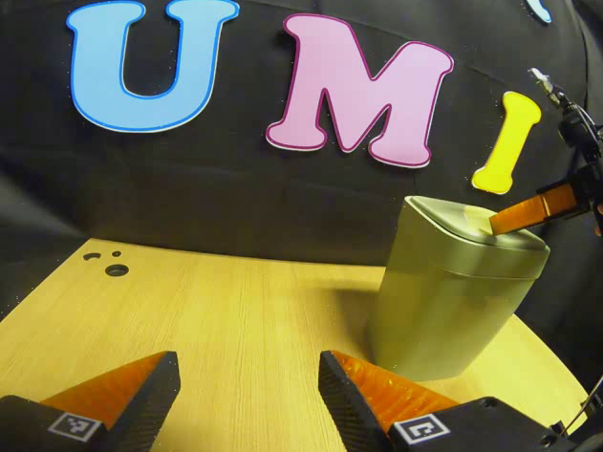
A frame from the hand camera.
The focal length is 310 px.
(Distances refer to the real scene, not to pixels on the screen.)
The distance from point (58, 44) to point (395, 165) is 29.4 in.
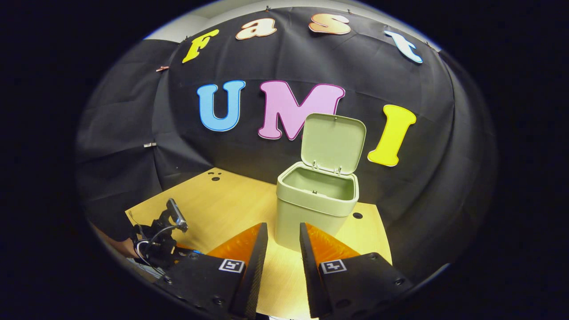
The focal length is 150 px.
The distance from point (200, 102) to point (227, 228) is 28.3 in.
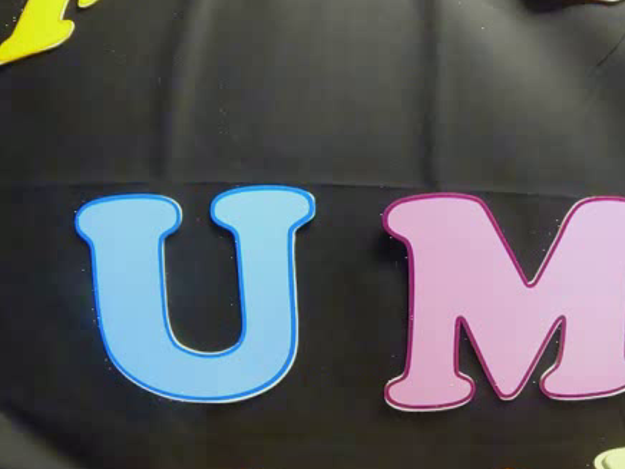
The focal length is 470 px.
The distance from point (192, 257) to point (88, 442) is 15.5 in.
